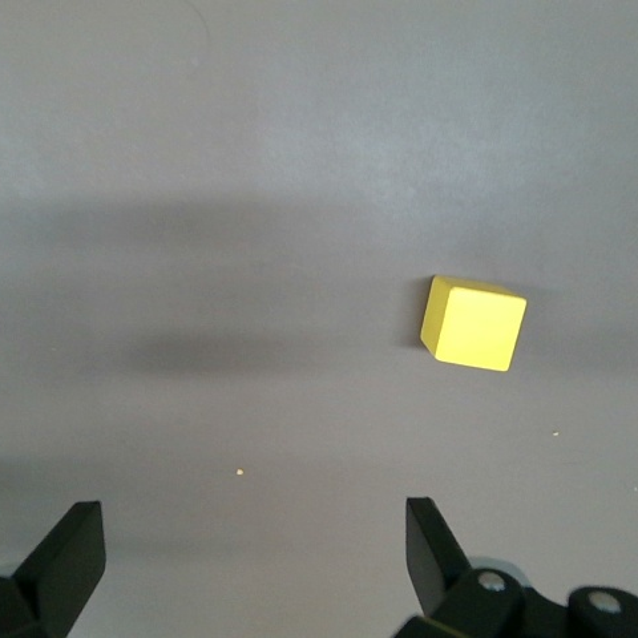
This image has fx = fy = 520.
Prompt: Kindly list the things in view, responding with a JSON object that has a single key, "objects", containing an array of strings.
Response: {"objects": ["yellow block", "black gripper fingers", "grey surface", "tiny light-coloured specks"]}

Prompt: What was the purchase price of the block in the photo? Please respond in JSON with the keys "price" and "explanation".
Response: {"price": null, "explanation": "The price of the block cannot be determined from the photo."}

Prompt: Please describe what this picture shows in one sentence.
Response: The picture shows a yellow block resting on a plain grey surface, with the black fingers of a gripper visible along the bottom edge.

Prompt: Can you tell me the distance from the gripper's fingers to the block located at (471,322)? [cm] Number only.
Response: 21.1

